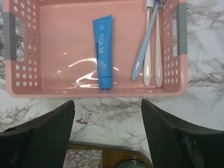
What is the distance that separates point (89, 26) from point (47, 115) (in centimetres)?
24.9

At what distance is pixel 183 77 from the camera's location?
21.0 cm

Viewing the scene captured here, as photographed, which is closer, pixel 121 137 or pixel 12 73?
pixel 12 73

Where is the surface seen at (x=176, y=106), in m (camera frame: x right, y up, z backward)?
(0.136, -0.046, -0.293)

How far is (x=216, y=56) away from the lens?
0.287m

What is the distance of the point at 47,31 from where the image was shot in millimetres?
305

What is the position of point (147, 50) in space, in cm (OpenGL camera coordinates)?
(7.0, 7.0, -28.2)

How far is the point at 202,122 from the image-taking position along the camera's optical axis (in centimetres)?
29.0

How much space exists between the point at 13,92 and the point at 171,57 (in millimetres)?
280

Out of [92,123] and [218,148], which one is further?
[92,123]

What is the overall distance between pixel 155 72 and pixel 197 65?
9.3 cm

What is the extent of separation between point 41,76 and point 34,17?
0.411ft

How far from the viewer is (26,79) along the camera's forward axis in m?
0.262

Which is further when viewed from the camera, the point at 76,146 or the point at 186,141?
the point at 76,146

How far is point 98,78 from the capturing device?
0.923ft

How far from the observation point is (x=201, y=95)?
29.0cm

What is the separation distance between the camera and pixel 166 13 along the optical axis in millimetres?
256
